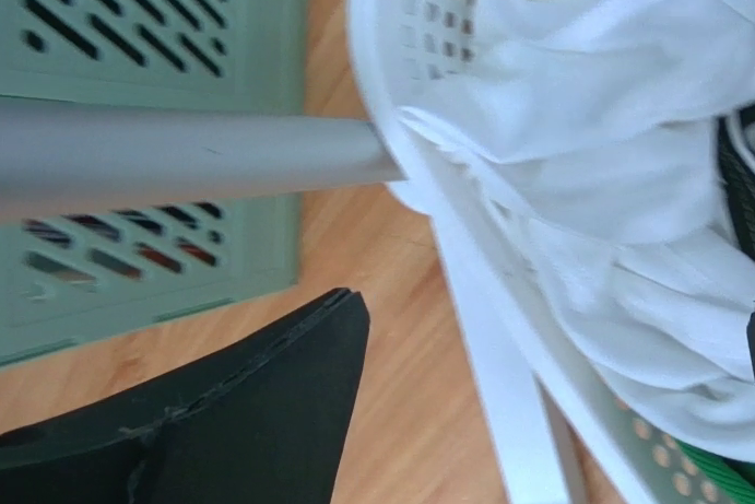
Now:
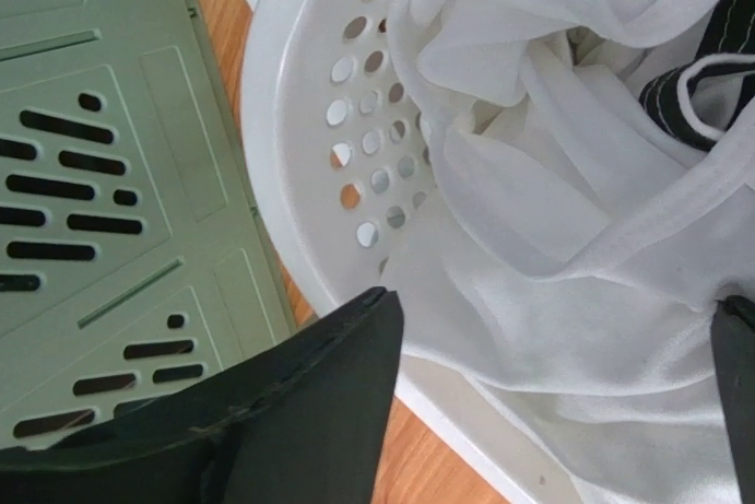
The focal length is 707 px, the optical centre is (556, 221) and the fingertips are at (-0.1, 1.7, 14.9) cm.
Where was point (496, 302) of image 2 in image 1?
[502, 105]
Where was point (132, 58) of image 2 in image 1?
out of view
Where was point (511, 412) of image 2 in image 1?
[502, 192]
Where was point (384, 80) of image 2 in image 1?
out of view
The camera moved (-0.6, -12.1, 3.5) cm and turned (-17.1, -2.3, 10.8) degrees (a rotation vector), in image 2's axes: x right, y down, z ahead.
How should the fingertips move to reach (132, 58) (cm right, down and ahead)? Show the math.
Same point in image 1: out of view, so can't triangulate
Estimated depth ≈ 23.2 cm
Right of the camera ≈ -14.1 cm
Down from the camera ≈ -5.4 cm
From the fingertips = (right, down, depth) − fingertips = (-14.1, -5.4, 23.2) − (-0.1, 1.7, 14.9) = (-14.0, -7.1, 8.3) cm
Would closing now pinch that exact spot? no
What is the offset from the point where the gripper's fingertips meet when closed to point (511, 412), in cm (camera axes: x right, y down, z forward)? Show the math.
Same point in image 1: (502, 192)
Lens distortion: small
With the camera's turn undone = (502, 192) rotated by (17.1, 2.3, -10.8) degrees = (503, -18)
Parallax in y = -18 − 412 = -430 px
Pixels from centre = -18 − 221 = -239 px
Depth = (focal length × move down − pixels from centre × move ahead) ÷ parallax = (707 × (-12.1) − (-239) × 3.5) ÷ (-430) = (-8554.7 − (-836.5)) ÷ (-430) = -7718.2 ÷ (-430) = 17.9 cm
Right of the camera = (x − centre x) × depth ÷ focal length = (511 − 556) × 17.9 ÷ 707 = -1.1 cm
Down from the camera = (y − centre y) × depth ÷ focal length = (412 − 221) × 17.9 ÷ 707 = 4.8 cm
From the fingertips = (right, down, depth) − fingertips = (-1.1, 4.8, 17.9) − (-0.1, 1.7, 14.9) = (-1.0, 3.1, 3.0) cm
Would closing now pinch that exact spot? no
